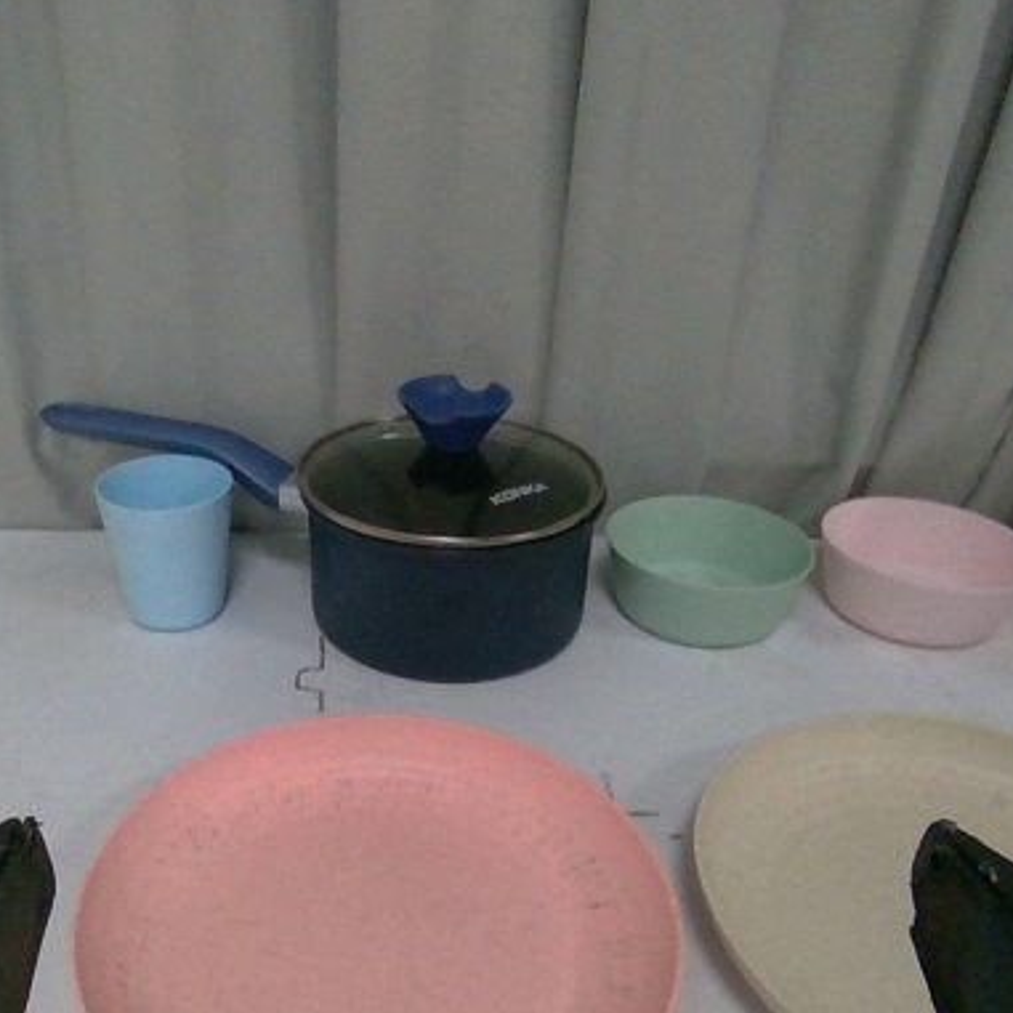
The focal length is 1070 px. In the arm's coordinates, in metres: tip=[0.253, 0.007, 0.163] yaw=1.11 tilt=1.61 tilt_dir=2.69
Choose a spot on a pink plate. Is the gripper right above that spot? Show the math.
Pink plate: pixel (376, 953)
Spot straight below the gripper: below the image
Gap right in the image ≈ 0.002 m
Gap up in the image ≈ 0.228 m
Image right, in the arm's axes = (cos(yaw), sin(yaw)) = (cos(1.11), sin(1.11)) = (0.445, 0.896)
Image up, in the arm's axes = (-sin(yaw), cos(yaw)) = (-0.896, 0.445)
Move = gap right · image right + gap up · image up = 0.002 · (0.445, 0.896) + 0.228 · (-0.896, 0.445) = (-0.203, 0.103) m
Goal = tip + move = (0.253, 0.007) + (-0.203, 0.103) = (0.050, 0.110) m
Distance to move = √((-0.203)² + 0.103²) = 0.228 m
Lined up (within 0.02 m)? 0.228 ≥ 0.02, so no
